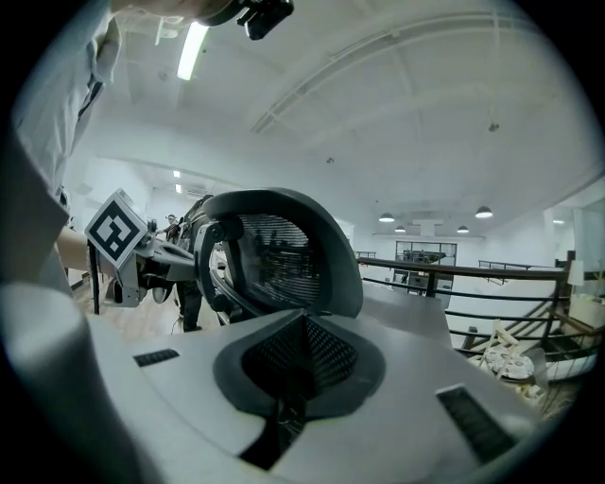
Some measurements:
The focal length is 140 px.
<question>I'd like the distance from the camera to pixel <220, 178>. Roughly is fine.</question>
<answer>Approximately 89 inches</answer>
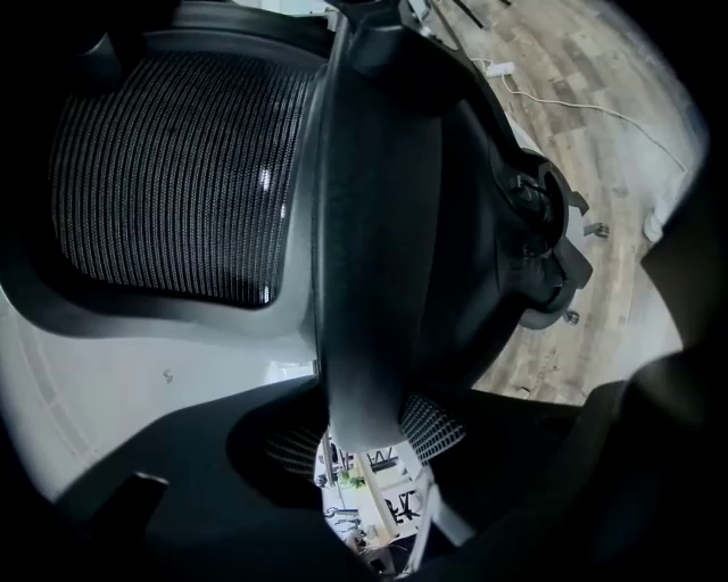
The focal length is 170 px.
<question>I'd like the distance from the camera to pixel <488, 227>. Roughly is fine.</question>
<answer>Approximately 6 inches</answer>
